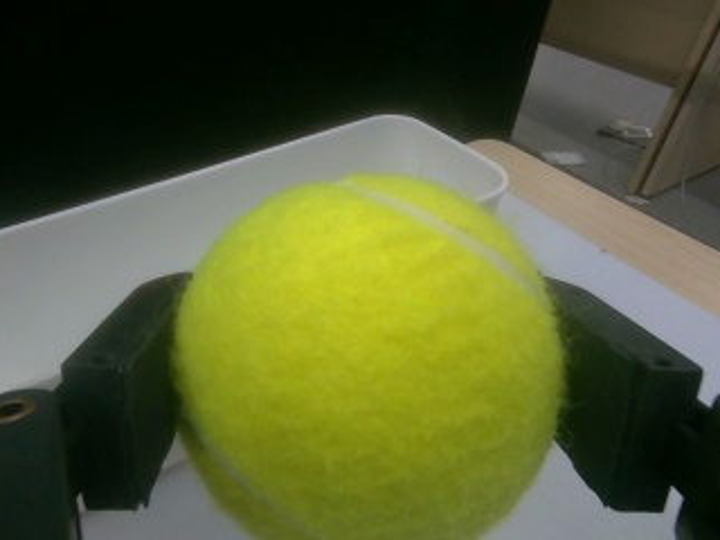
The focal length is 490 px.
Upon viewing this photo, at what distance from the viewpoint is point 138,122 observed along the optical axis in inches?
40.40

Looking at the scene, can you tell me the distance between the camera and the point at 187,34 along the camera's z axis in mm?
980

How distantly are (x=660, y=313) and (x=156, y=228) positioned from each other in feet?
0.991

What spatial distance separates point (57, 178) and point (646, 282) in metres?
1.088

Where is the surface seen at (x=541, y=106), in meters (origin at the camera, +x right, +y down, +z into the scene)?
(0.801, -0.727, 2.261)

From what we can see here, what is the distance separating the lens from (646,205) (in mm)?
1689

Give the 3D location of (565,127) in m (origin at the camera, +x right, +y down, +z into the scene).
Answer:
(0.844, -0.590, 2.105)

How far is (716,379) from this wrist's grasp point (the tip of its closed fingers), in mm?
265

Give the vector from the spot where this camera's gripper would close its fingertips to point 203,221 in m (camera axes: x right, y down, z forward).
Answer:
(-0.081, -0.032, 0.140)

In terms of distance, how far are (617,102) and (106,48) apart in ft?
7.112

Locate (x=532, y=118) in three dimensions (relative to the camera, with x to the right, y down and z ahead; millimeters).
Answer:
(730, -650, 2168)

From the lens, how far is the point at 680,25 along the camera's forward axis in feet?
4.783

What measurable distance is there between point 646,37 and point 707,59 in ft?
0.583

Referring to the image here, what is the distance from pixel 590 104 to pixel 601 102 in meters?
0.057

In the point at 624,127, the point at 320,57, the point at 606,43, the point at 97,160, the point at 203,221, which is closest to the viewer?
the point at 203,221

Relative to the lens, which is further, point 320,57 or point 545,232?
point 320,57

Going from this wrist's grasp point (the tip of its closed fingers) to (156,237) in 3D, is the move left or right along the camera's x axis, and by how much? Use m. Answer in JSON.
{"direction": "left", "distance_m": 0.102}

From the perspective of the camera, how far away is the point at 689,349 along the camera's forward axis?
0.298m

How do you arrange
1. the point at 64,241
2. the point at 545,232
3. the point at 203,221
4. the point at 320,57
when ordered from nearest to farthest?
the point at 64,241, the point at 203,221, the point at 545,232, the point at 320,57

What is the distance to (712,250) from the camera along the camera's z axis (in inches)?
15.98

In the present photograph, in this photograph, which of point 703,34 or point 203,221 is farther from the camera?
point 703,34

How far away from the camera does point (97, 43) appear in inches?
35.23

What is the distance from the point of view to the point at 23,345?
0.226 metres

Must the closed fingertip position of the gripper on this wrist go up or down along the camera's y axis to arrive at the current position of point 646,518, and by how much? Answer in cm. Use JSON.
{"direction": "down", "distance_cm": 10.2}

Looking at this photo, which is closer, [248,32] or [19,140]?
[19,140]

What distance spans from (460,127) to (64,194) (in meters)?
1.102

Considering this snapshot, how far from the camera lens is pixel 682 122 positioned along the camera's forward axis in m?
1.536
